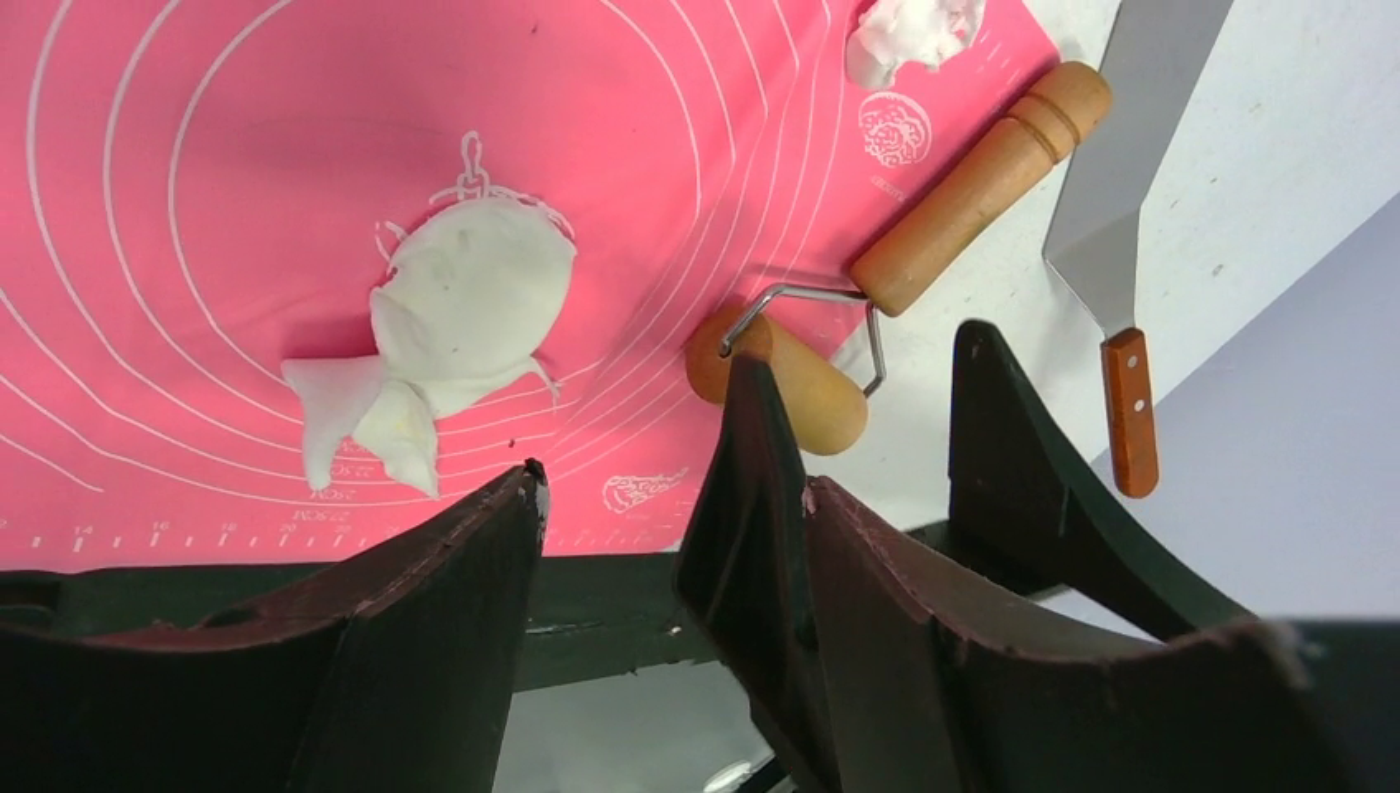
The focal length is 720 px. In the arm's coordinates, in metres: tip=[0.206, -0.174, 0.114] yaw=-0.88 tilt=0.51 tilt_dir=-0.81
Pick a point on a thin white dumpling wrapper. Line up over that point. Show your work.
Thin white dumpling wrapper: at (469, 301)
Spot straight below the gripper: (509, 228)
Gap right in the image ≈ -0.018 m
Gap up in the image ≈ -0.020 m
Image right, in the arm's axes = (cos(yaw), sin(yaw)) = (cos(-0.88), sin(-0.88)) = (0.637, -0.771)
Image up, in the arm's axes = (-sin(yaw), cos(yaw)) = (0.771, 0.637)
Move = gap right × image right + gap up × image up = -0.018 × (0.637, -0.771) + (-0.020) × (0.771, 0.637) = (-0.027, 0.001) m
New position = tip + move = (0.206, -0.174) + (-0.027, 0.001) = (0.179, -0.173) m
Length of the move = √((-0.027)² + 0.001²) = 0.027 m
Lined up before the move (within 0.02 m)? 0.027 ≥ 0.02, so no
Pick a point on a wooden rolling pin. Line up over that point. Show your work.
Wooden rolling pin: at (1057, 111)
Spot straight below the gripper: (509, 228)
Gap right in the image ≈ 0.203 m
Gap up in the image ≈ -0.003 m
Image right, in the arm's axes = (cos(yaw), sin(yaw)) = (cos(-0.88), sin(-0.88)) = (0.637, -0.771)
Image up, in the arm's axes = (-sin(yaw), cos(yaw)) = (0.771, 0.637)
Move = gap right × image right + gap up × image up = 0.203 × (0.637, -0.771) + (-0.003) × (0.771, 0.637) = (0.127, -0.158) m
New position = tip + move = (0.206, -0.174) + (0.127, -0.158) = (0.333, -0.332) m
Length of the move = √(0.127² + (-0.158)²) = 0.203 m
Lined up before the move (within 0.02 m)? 0.203 ≥ 0.02, so no
